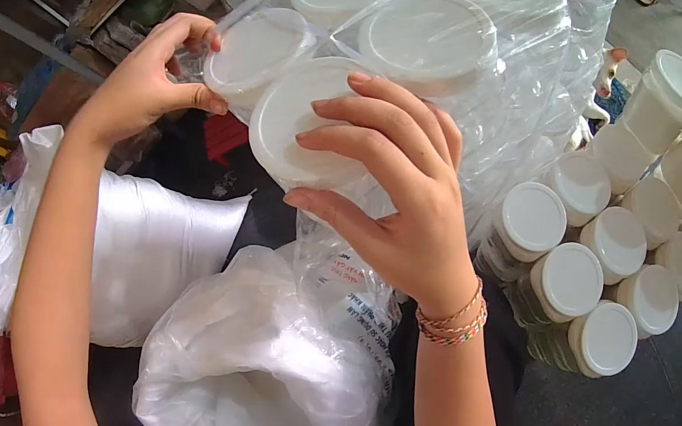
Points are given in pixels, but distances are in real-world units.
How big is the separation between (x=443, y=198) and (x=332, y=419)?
0.30 metres

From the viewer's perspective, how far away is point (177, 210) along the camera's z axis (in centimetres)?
79.4

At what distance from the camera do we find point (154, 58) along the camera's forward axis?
0.23 metres

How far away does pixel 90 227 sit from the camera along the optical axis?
0.790 feet

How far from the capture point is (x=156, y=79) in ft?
0.78

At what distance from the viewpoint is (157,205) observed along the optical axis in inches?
29.22

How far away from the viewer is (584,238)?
41.3cm

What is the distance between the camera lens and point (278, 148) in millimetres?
219

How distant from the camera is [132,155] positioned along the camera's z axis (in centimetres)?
99.4

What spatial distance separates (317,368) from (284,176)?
241mm

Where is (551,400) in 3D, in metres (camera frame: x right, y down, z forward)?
(0.515, 0.408, 0.642)

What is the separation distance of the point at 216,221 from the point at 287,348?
646 mm

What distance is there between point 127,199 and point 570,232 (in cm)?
83.6

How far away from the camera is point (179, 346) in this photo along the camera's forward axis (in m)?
0.38

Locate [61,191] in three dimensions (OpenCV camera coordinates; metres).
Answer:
(-0.207, -0.027, 0.206)

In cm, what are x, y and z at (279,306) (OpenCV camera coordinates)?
(-7.3, 11.0, 40.7)
